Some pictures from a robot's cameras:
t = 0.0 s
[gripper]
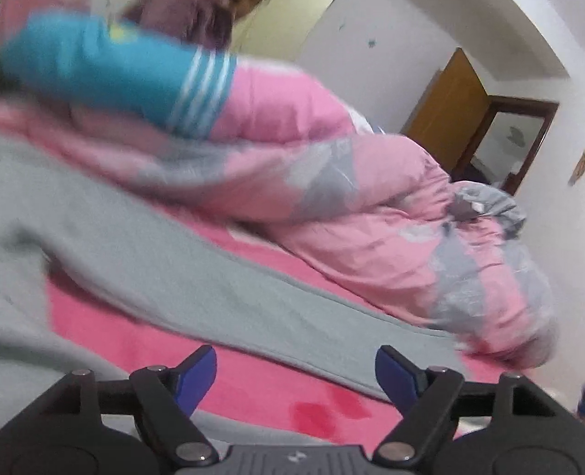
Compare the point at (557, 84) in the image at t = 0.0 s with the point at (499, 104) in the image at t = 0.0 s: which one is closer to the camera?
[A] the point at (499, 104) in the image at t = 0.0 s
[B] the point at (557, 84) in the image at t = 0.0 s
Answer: [B]
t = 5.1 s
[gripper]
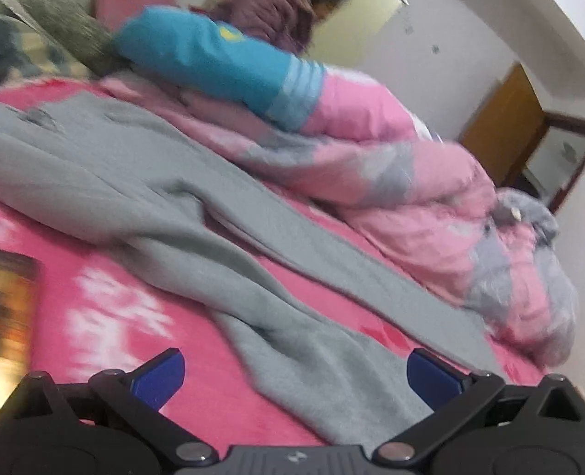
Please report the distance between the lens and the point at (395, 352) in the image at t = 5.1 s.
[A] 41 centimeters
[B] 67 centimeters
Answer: [A]
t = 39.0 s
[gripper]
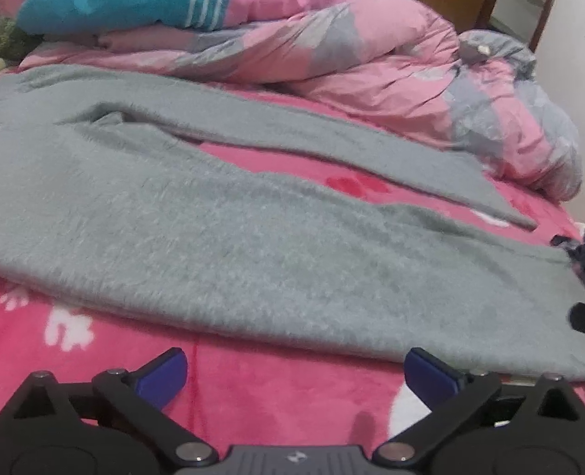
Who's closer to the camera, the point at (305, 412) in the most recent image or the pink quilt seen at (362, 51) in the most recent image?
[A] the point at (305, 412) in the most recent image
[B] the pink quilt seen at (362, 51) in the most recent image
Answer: [A]
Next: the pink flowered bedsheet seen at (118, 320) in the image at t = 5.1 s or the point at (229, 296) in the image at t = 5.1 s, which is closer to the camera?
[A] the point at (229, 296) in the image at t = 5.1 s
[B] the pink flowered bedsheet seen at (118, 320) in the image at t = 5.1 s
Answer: [B]
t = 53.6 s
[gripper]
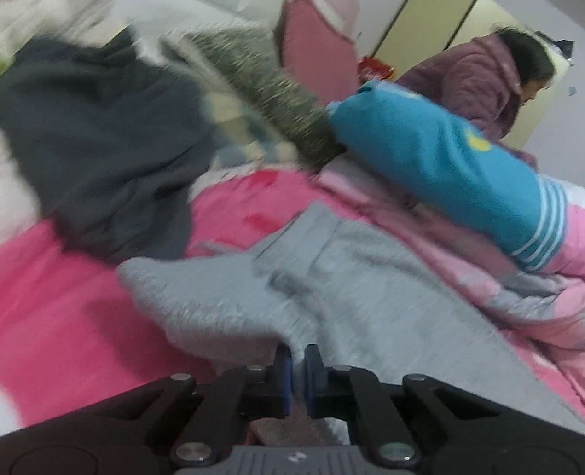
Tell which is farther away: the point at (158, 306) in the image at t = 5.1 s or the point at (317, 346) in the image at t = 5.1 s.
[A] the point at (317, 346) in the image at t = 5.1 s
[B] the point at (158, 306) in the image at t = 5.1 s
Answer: [A]
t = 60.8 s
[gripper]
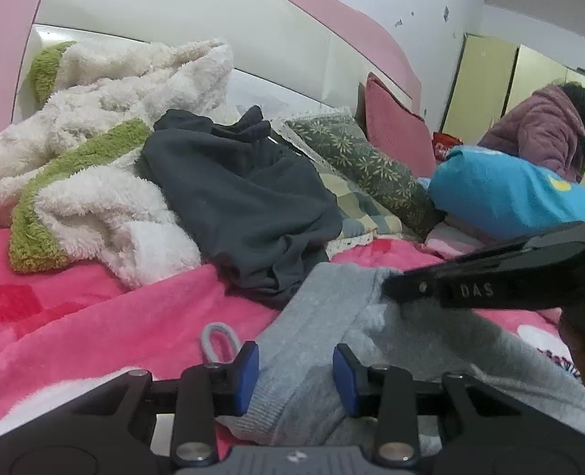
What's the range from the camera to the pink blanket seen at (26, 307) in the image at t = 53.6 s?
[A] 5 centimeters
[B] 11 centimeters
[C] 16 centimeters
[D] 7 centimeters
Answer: [C]
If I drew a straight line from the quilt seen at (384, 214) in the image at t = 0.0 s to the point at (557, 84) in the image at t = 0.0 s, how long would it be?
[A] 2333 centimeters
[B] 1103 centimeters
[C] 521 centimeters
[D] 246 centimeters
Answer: [D]
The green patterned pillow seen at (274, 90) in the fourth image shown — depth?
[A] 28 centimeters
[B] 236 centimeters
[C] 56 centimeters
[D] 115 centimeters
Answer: [C]
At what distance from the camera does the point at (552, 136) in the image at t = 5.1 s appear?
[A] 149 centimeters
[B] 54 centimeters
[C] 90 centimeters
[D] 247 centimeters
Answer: [D]
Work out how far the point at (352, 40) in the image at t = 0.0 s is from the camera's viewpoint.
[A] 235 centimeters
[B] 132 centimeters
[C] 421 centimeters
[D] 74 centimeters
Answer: [A]
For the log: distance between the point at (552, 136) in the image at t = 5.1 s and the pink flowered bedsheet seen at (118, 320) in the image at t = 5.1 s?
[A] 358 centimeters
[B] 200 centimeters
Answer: [A]
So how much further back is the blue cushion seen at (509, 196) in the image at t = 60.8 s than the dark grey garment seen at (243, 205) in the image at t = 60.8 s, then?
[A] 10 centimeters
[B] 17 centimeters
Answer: [B]
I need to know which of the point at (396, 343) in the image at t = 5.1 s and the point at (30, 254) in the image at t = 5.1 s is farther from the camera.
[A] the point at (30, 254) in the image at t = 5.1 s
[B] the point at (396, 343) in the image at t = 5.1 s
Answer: [B]
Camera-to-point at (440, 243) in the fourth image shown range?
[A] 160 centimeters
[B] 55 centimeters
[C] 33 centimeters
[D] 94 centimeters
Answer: [B]
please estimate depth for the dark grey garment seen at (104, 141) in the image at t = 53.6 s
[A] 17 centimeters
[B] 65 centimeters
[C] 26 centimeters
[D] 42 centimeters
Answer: [C]
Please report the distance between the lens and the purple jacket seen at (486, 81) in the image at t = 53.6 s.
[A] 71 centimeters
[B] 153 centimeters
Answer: [A]
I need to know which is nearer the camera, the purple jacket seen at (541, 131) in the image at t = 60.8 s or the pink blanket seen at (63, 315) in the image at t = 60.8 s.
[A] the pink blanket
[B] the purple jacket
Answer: [A]
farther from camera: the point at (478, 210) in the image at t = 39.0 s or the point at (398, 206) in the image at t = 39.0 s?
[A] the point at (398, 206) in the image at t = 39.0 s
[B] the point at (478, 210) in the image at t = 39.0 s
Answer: [B]
